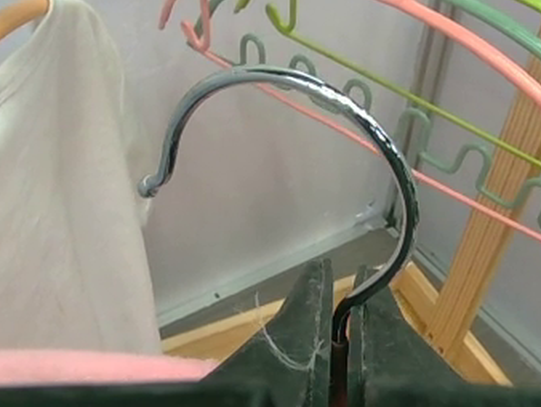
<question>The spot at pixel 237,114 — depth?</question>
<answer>27.2 inches.</answer>
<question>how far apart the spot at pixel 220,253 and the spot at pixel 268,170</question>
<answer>5.0 inches.</answer>
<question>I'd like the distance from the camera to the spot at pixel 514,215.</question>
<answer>21.9 inches.</answer>
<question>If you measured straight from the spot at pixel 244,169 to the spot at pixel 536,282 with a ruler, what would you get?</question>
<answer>15.7 inches.</answer>
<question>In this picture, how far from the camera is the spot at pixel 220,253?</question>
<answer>32.0 inches.</answer>
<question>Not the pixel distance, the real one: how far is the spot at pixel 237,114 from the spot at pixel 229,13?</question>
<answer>4.6 inches.</answer>
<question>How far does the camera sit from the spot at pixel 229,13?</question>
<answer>24.0 inches.</answer>
